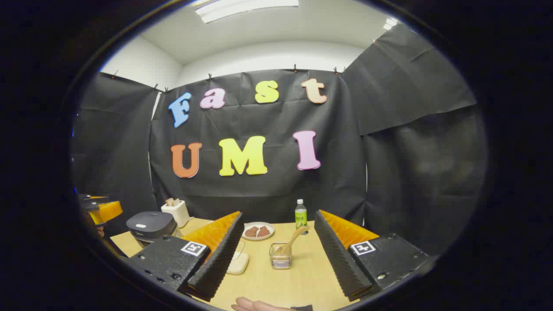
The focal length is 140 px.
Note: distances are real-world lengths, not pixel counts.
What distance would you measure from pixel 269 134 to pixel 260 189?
471 millimetres

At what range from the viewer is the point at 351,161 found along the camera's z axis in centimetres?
92.4

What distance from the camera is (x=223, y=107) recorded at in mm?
1050

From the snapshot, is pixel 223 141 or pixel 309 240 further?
pixel 223 141

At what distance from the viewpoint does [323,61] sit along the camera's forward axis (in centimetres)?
120.5

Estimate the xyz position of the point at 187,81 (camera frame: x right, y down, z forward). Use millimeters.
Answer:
(-1161, -1106, 1290)

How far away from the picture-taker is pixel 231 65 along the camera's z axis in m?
1.279

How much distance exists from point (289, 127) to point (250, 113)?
342 mm

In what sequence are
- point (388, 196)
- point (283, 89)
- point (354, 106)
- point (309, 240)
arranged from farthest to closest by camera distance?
point (283, 89) > point (354, 106) > point (388, 196) > point (309, 240)

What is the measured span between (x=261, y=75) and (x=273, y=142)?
31.38 inches

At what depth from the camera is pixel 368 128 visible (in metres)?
0.854

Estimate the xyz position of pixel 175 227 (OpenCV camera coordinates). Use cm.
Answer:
(-41.9, 32.9, 38.2)

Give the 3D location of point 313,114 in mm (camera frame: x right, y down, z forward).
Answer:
(291, -372, 1024)

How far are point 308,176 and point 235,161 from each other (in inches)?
21.61

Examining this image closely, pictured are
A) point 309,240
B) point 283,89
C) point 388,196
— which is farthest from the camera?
point 283,89

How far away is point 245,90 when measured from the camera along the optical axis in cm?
108.7

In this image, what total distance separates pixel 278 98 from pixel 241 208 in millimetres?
1029

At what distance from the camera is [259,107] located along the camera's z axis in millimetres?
1065

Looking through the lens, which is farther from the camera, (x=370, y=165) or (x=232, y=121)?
(x=232, y=121)

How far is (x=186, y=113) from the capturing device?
3.399ft

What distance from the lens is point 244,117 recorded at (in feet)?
3.460

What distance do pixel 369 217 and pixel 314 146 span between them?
0.769 metres
